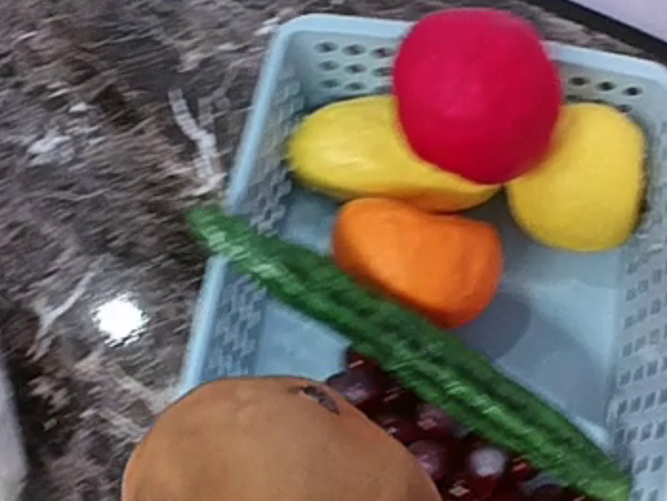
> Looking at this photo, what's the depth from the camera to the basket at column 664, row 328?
27.1 centimetres
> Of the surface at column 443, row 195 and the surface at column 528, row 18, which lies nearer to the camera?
the surface at column 443, row 195
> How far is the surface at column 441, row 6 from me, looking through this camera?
41.8 centimetres
